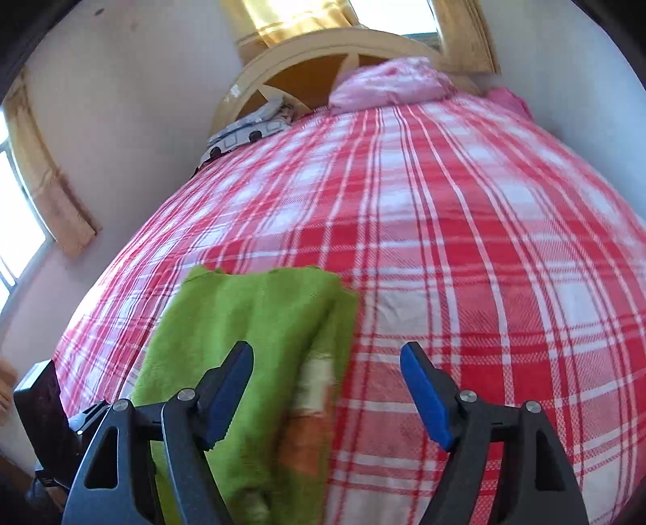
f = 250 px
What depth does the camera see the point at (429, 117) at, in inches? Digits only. 22.0
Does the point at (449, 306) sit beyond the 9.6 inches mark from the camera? No.
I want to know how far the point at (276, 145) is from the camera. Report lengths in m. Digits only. 0.820
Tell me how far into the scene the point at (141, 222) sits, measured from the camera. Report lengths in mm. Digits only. 1417
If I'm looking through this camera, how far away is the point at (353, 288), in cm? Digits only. 22.4
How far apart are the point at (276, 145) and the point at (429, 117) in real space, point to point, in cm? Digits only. 55.0
